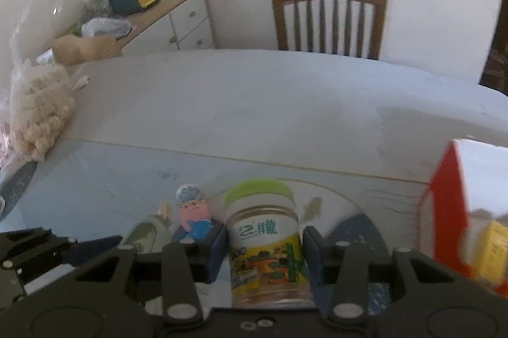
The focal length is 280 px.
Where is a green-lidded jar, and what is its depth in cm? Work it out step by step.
Pixel: (263, 240)
Edges: (229, 247), (300, 241)
Size in the image = √((300 − 229)² + (247 − 241)²) = 71 px
Actual size ≈ 3.4 cm
Depth = focal length × actual size / size in the image = 280 × 3.4 / 71 = 13.4 cm
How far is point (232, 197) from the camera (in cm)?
14.7
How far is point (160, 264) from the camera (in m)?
0.086
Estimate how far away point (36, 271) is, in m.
0.130
